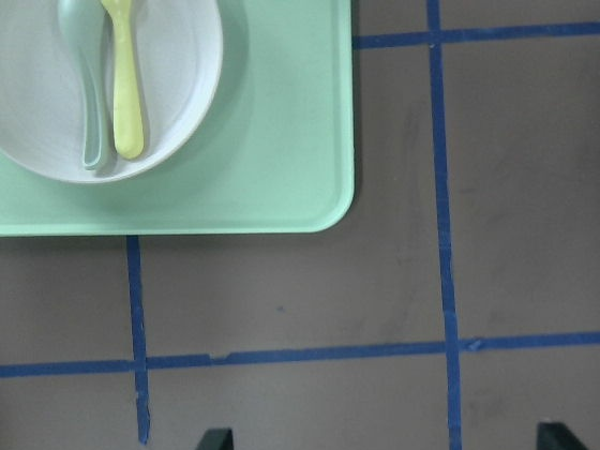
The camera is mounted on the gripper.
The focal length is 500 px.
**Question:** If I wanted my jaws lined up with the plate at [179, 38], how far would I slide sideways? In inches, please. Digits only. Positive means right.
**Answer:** -5.5

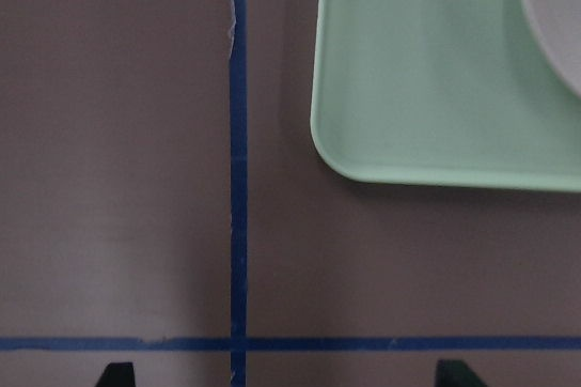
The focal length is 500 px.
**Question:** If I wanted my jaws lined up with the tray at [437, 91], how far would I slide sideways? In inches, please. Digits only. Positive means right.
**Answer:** +3.6

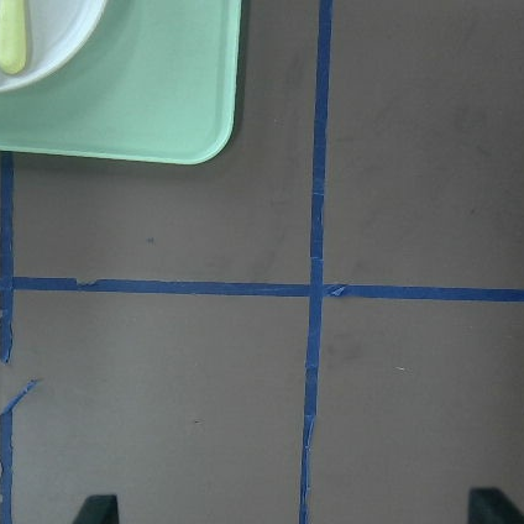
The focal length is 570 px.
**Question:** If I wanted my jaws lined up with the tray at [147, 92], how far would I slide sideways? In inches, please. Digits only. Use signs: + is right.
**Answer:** -3.6

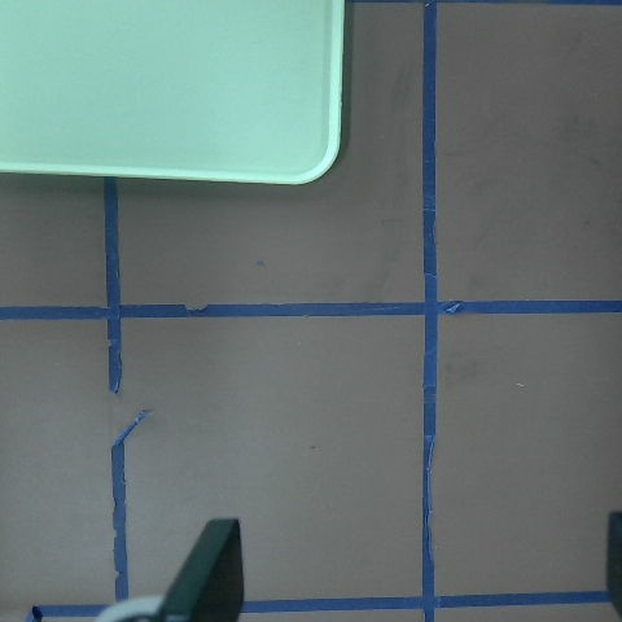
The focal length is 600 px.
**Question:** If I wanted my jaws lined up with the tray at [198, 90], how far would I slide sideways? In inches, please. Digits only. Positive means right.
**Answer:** -5.8

